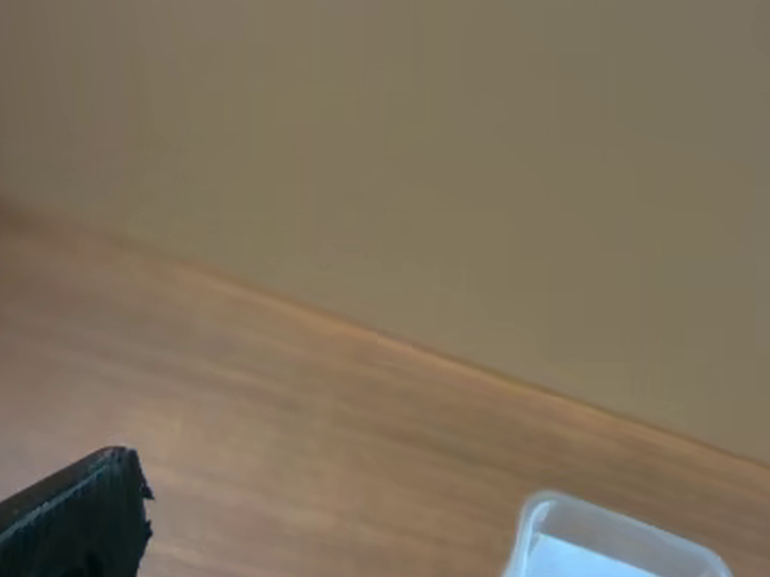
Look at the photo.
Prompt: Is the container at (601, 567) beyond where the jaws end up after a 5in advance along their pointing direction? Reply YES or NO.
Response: YES

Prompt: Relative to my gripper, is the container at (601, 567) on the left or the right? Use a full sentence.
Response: With the gripper as reference, the container at (601, 567) sits to the right.

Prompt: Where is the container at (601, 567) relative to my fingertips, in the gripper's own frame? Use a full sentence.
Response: Measured from the fingertips in the gripper frame, the container at (601, 567) lies 2.9in to the right, 11.9in down and 8.9in forward.

